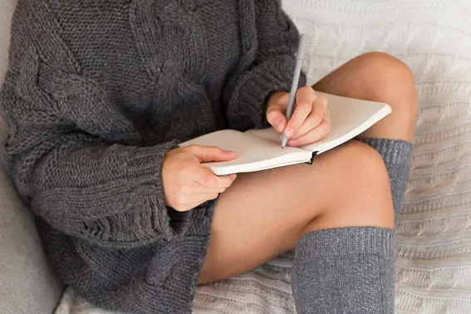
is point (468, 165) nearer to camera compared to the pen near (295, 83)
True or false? false
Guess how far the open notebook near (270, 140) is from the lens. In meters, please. 1.066 m
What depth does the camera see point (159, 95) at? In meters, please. 1.120 m
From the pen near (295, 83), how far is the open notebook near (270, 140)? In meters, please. 0.087 m
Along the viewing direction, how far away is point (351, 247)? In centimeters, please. 99.6 cm
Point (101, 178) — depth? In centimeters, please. 101.0 cm
